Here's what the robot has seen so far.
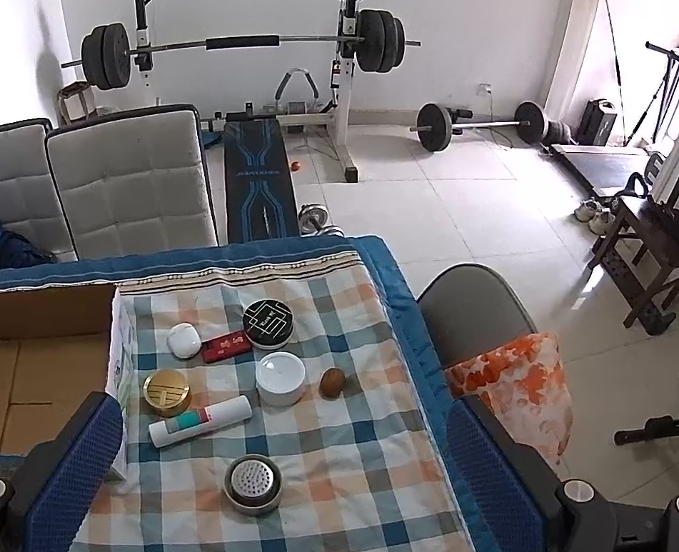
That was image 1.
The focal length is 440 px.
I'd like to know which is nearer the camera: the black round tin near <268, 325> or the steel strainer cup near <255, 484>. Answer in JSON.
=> {"estimate": "steel strainer cup"}
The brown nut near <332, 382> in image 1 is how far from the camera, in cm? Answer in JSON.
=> {"estimate_cm": 57.8}
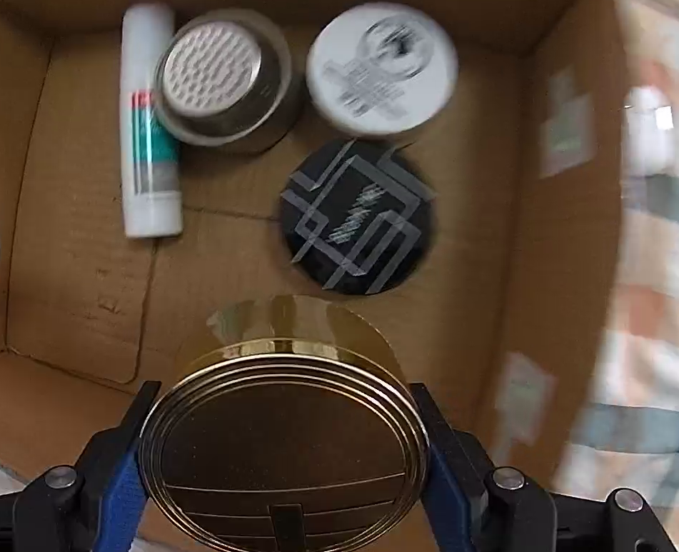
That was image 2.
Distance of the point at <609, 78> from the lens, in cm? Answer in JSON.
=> {"estimate_cm": 12.8}
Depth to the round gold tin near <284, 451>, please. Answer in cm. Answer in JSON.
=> {"estimate_cm": 8.8}
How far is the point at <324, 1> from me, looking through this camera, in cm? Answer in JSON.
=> {"estimate_cm": 19.0}
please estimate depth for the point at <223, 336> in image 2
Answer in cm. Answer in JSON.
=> {"estimate_cm": 9.3}
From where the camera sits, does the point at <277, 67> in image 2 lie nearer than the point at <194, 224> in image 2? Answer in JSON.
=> {"estimate": true}
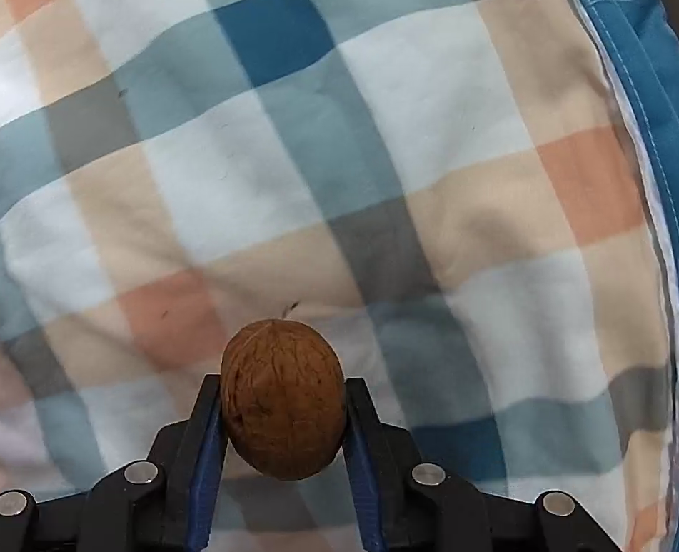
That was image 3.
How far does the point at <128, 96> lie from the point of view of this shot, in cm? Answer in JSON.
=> {"estimate_cm": 11.3}
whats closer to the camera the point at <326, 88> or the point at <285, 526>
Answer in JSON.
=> {"estimate": "point at <326, 88>"}
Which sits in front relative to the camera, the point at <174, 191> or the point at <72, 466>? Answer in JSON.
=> {"estimate": "point at <174, 191>"}
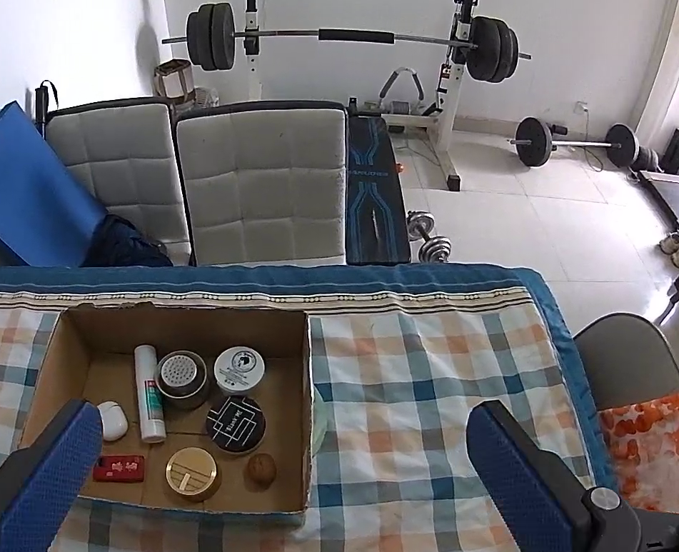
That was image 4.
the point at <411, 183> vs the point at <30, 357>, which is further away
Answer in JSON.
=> {"estimate": "point at <411, 183>"}
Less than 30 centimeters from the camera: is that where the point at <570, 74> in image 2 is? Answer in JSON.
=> {"estimate": true}
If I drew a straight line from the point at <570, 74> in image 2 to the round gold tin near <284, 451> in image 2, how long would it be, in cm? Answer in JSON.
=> {"estimate_cm": 18.2}
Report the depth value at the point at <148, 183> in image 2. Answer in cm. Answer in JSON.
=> {"estimate_cm": 20.1}
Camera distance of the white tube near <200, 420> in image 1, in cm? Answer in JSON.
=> {"estimate_cm": 50.9}
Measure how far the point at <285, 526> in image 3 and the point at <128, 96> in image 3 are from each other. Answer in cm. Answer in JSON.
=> {"estimate_cm": 15.4}
